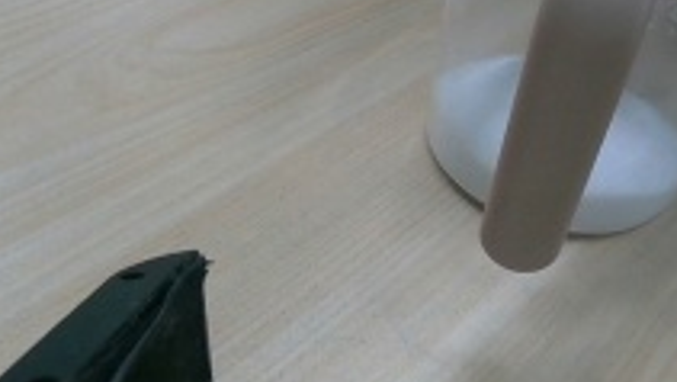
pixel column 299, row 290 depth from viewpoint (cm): 17
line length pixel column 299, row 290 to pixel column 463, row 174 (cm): 6
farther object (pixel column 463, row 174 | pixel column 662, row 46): pixel column 463, row 174
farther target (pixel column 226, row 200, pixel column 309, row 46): pixel column 309, row 46
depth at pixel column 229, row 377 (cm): 15
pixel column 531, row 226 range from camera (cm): 14
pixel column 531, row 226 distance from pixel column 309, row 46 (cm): 13
